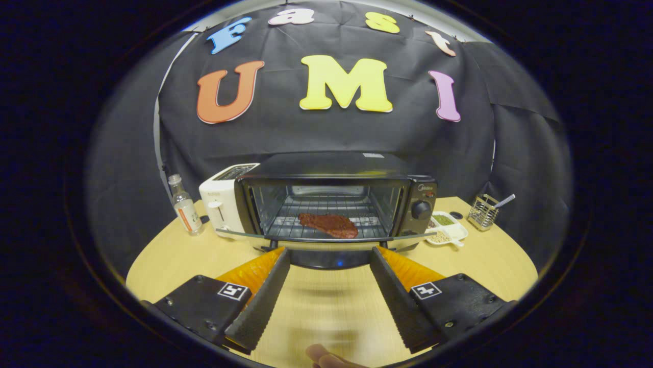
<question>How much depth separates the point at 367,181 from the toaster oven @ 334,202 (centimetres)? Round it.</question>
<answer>The toaster oven @ 334,202 is farther by 22 cm.</answer>
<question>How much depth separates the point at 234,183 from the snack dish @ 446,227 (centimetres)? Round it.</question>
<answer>The snack dish @ 446,227 is farther by 14 cm.</answer>
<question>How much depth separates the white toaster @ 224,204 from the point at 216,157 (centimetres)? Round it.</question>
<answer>The point at 216,157 is farther by 24 cm.</answer>
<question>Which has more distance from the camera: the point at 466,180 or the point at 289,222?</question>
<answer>I'd go with the point at 466,180.</answer>
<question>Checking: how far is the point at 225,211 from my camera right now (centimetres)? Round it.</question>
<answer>It's about 30 cm away.</answer>
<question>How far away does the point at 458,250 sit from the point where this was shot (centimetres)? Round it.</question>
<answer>29 cm, roughly.</answer>
